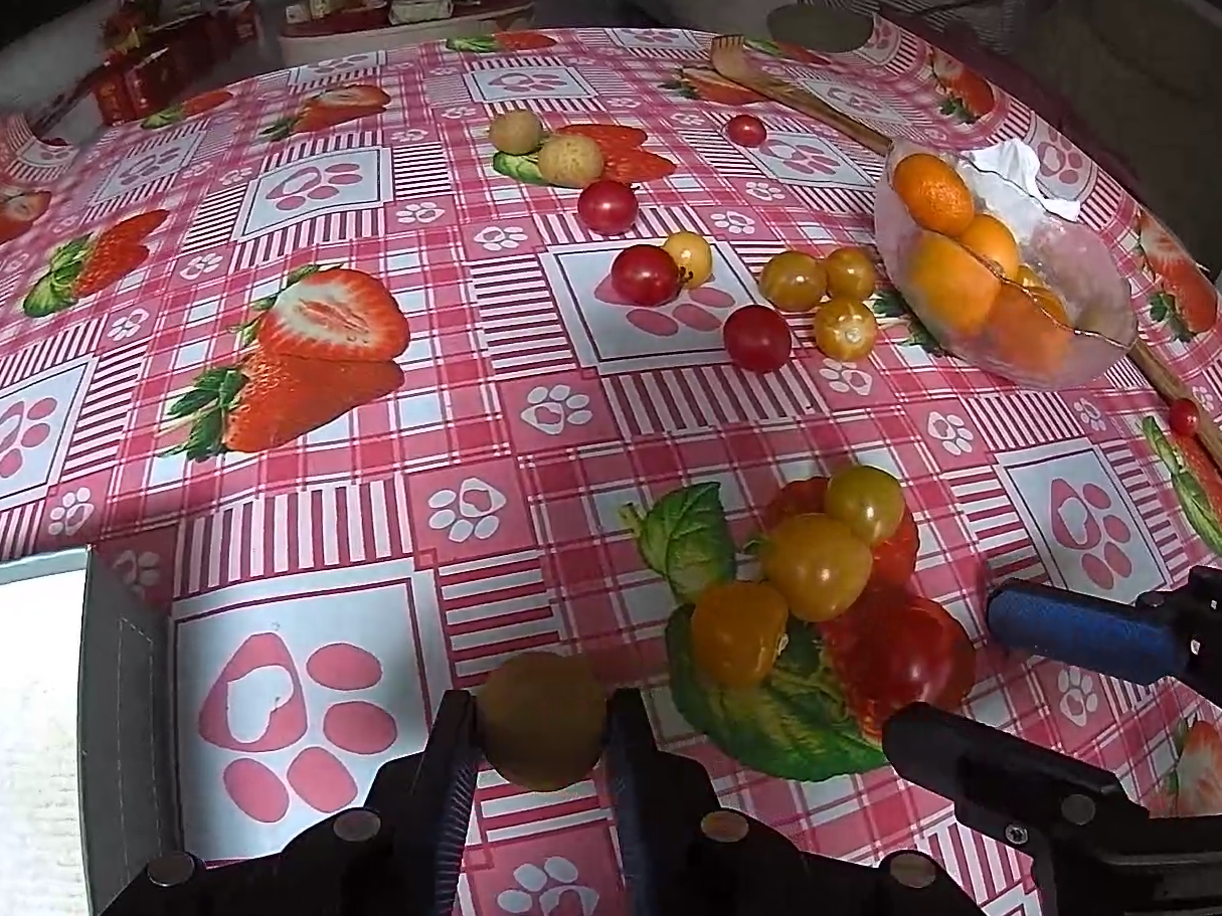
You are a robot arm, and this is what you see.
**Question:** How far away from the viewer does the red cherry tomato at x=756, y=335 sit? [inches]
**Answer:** approx. 6.6 in

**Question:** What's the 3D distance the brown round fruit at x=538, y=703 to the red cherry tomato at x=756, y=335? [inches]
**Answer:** approx. 4.9 in

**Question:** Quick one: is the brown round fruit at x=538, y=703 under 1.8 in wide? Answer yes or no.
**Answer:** yes

